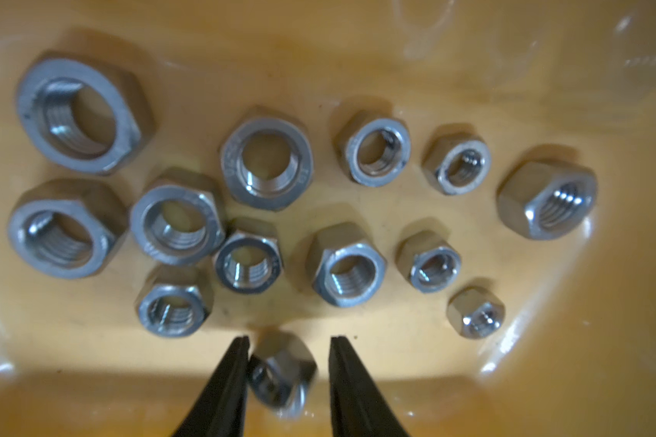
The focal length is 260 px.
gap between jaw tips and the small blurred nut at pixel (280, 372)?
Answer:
0.009 m
